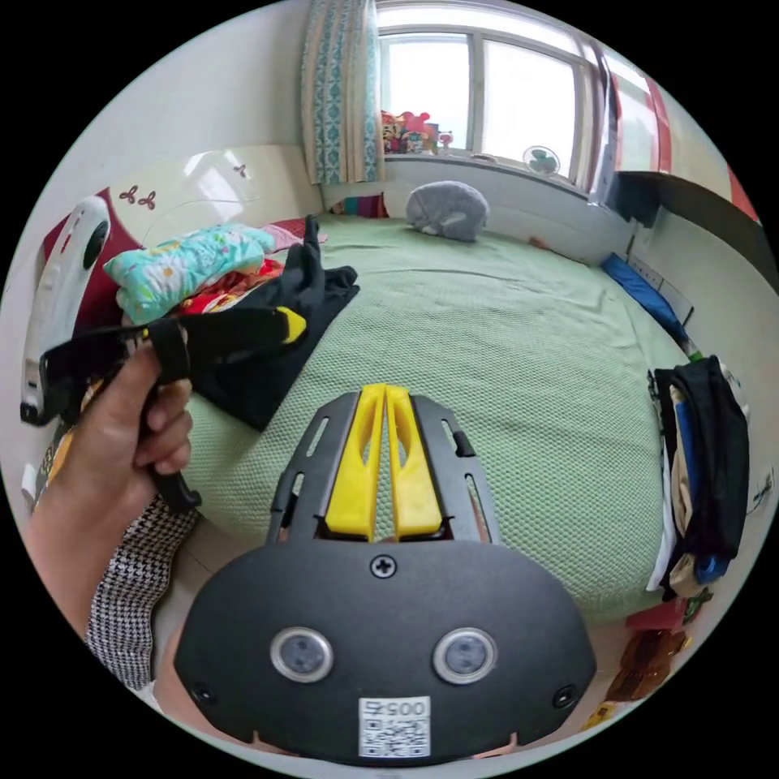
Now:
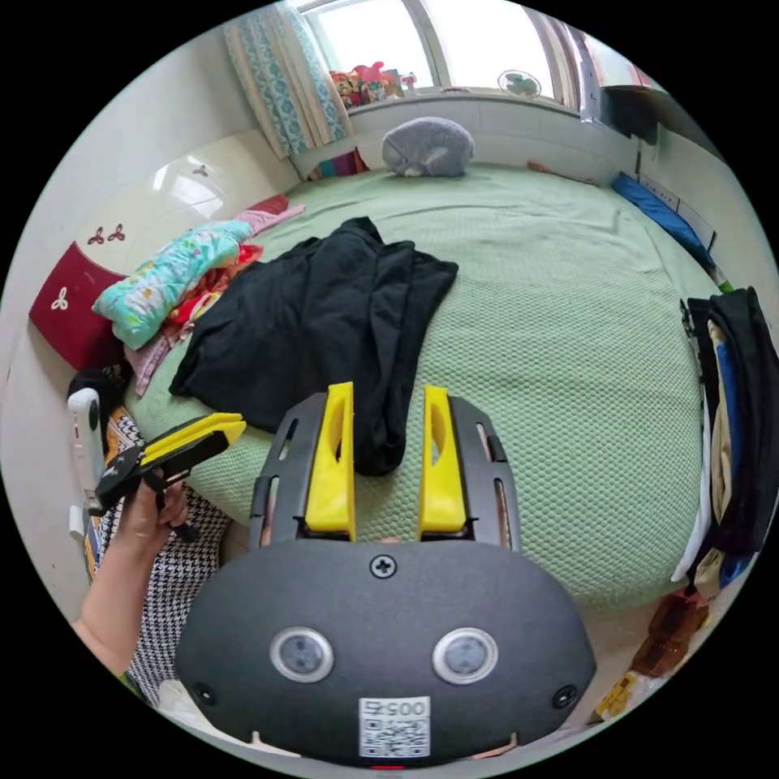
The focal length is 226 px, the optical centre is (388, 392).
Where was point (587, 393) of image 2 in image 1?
[569, 439]
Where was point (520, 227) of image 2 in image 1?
[521, 301]
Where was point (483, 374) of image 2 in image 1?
[491, 418]
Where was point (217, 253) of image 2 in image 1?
[244, 257]
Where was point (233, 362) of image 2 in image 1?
[256, 367]
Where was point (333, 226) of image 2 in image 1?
[356, 265]
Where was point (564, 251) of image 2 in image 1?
[555, 326]
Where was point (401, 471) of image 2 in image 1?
hidden
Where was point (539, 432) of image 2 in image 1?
[534, 465]
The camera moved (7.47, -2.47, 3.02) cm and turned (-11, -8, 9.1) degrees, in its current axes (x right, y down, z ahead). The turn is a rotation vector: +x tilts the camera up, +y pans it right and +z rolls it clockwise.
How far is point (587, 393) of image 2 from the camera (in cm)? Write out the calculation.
In image 1: (569, 439)
Lens distortion: too large to triangulate
Estimated depth ≈ 18.7 cm
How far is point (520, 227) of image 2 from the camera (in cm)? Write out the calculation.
In image 1: (521, 301)
Lens distortion: too large to triangulate
Estimated depth ≈ 35.9 cm
